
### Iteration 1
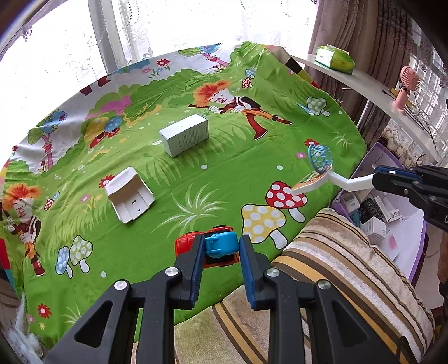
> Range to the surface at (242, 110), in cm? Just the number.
37.3
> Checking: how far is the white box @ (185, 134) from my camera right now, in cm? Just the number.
27.7

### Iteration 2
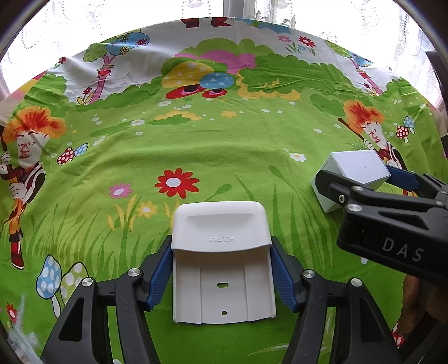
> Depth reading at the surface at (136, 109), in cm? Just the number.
22.3
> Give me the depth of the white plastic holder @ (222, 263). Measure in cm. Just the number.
10.7
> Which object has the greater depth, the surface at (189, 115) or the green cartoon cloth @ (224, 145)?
surface at (189, 115)
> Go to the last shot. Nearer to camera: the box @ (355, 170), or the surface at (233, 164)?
box @ (355, 170)
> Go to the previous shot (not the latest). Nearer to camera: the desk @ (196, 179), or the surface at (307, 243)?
surface at (307, 243)
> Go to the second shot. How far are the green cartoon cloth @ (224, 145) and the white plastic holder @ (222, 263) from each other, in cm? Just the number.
11.8
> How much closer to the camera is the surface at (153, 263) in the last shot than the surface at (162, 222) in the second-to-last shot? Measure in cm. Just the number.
14.7
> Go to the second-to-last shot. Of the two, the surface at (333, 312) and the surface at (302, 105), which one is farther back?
surface at (302, 105)
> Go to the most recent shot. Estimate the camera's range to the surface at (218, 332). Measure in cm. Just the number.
9.0
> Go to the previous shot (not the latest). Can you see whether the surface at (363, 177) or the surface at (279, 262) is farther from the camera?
surface at (279, 262)
